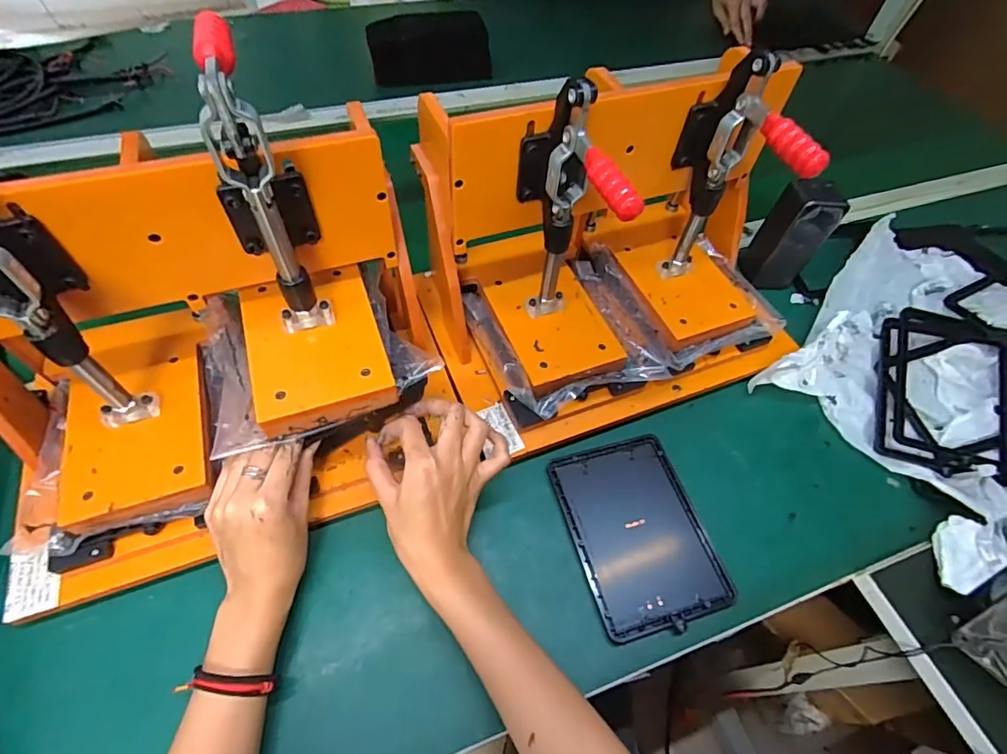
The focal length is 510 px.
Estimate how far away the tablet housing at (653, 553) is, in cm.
46.0
